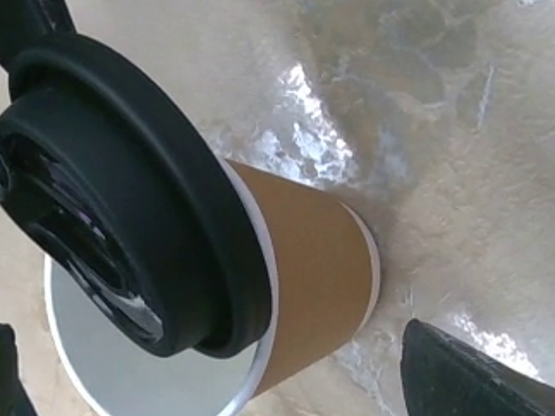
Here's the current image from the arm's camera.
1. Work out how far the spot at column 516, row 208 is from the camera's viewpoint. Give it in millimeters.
In this image, the depth of the spot at column 516, row 208 is roughly 228 millimeters.
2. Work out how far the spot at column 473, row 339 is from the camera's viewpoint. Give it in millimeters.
In this image, the depth of the spot at column 473, row 339 is roughly 235 millimeters.
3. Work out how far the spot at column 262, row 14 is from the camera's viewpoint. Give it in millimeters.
In this image, the depth of the spot at column 262, row 14 is roughly 276 millimeters.
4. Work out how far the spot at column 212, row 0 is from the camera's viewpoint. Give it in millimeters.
In this image, the depth of the spot at column 212, row 0 is roughly 288 millimeters.
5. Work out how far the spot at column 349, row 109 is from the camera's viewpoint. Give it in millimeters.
In this image, the depth of the spot at column 349, row 109 is roughly 257 millimeters.
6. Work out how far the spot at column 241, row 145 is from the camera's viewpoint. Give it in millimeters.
In this image, the depth of the spot at column 241, row 145 is roughly 283 millimeters.
